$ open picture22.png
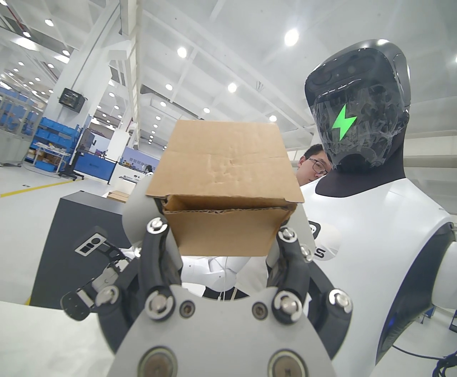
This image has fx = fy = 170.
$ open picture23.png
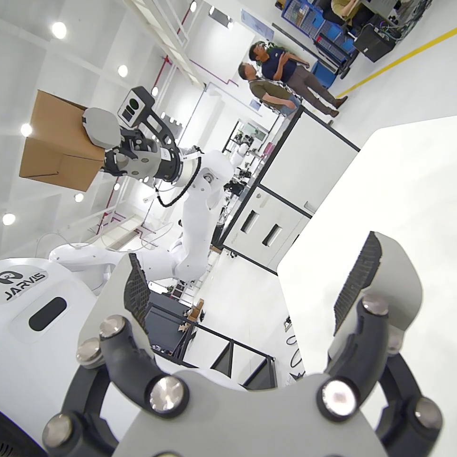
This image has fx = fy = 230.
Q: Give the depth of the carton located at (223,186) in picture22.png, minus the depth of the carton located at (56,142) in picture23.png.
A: -0.169 m
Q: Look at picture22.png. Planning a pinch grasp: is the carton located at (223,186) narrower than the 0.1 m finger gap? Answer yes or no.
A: yes
